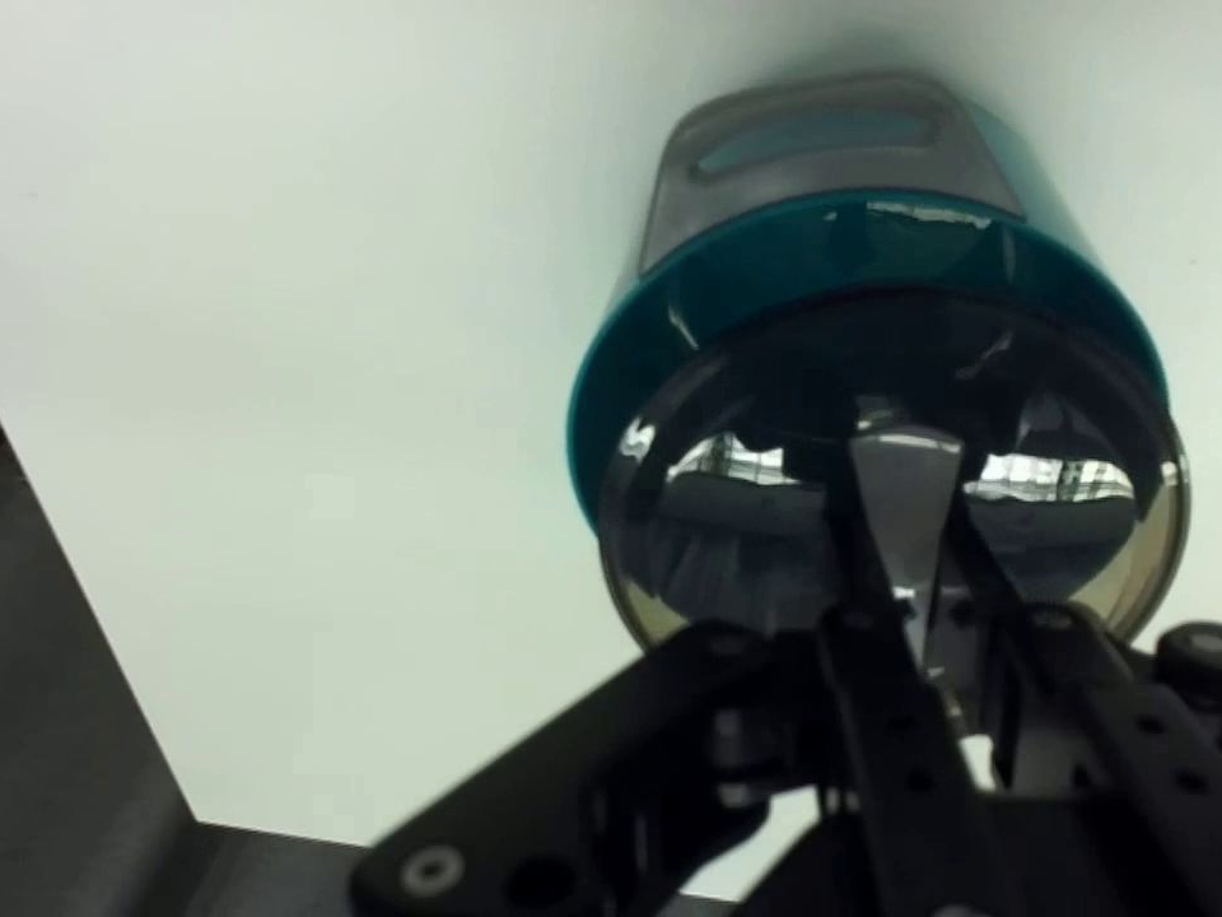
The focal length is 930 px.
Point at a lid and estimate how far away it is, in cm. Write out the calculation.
Pixel: (950, 367)
Edge pixels: (606, 470), (1183, 458)
Apparent size = sqrt((1183 - 606)^2 + (470 - 458)^2) = 577 px
Actual size: about 10.0 cm
Distance = focal length * actual size / apparent size = 930 * 10.0 / 577 = 16.1 cm
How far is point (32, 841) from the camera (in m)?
0.89
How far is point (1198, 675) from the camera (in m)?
0.12
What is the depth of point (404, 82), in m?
0.22
